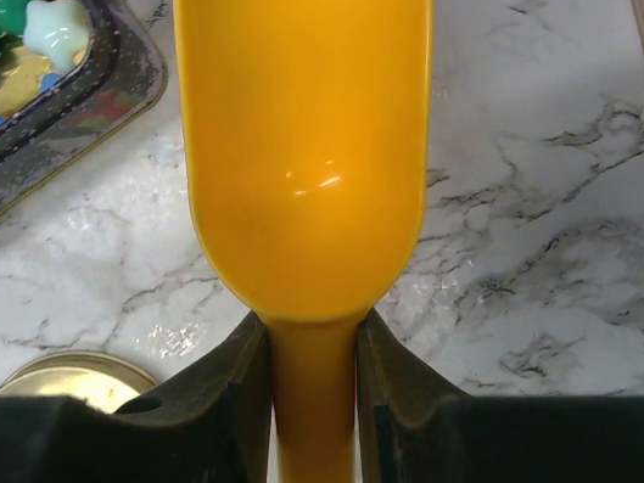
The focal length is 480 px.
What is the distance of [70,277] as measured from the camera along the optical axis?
0.19 meters

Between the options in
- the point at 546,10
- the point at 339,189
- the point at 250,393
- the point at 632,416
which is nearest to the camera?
the point at 632,416

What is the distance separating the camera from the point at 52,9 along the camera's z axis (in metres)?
0.16

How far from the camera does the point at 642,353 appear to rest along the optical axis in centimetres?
18.9

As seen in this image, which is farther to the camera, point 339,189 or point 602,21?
point 602,21

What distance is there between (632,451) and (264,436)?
0.283 ft

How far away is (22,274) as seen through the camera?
0.19 meters

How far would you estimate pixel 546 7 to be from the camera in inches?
6.80

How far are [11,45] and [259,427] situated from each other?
0.16 meters

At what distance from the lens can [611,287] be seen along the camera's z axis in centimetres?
18.6

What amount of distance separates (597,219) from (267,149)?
0.14m

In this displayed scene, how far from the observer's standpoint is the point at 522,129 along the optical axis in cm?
17.8

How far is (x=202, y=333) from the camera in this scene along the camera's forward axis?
19.0cm

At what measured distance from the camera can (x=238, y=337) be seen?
11.3 centimetres

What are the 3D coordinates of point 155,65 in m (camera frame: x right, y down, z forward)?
(-0.058, -0.061, 0.167)

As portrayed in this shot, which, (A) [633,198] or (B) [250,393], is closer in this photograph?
(B) [250,393]

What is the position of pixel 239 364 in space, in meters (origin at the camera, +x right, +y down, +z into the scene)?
(-0.016, 0.024, 0.095)

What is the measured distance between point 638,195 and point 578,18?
71 millimetres

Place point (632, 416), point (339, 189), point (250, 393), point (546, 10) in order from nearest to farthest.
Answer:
point (632, 416) → point (250, 393) → point (339, 189) → point (546, 10)

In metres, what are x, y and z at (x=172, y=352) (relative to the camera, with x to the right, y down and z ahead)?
(-0.060, 0.044, 0.192)

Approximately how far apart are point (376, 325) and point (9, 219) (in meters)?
0.15

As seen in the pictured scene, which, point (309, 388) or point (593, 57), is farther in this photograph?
point (593, 57)

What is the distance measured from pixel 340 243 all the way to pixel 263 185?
23mm
